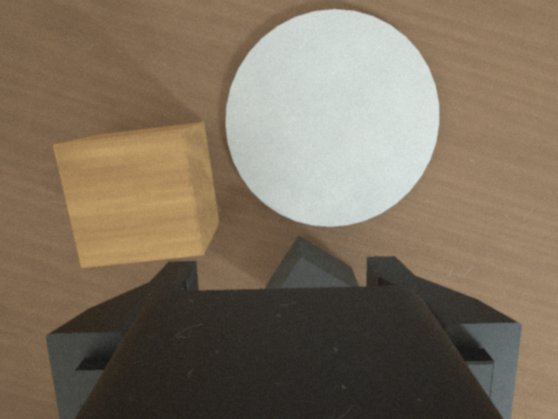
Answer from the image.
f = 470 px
**The block at <139, 194> and the surface at <182, 19>: which of them is farther from the lens?**
surface at <182, 19>

**What's the depth to the surface at <292, 84>? In centimeters, please.**
22.1

**Where along the depth axis is the surface at <95, 10>, counting from the camera? In centimeters, please.**
21.7

**Estimate the camera's range to the coaster at <332, 118>. In centimeters, please.**
22.4

**What depth would a depth sensor at the camera report for the surface at <367, 43>? In centimeters, please.**
21.6

**Judging from the image, how far is the block at <139, 194> from the surface at <327, 249>? In centimeters, please.**
10.3

**does the camera sit more than 47 cm from the surface at <327, 249>**
no

**Where along the depth axis is the surface at <131, 85>, counting from the camera? In centimeters, please.**
22.5

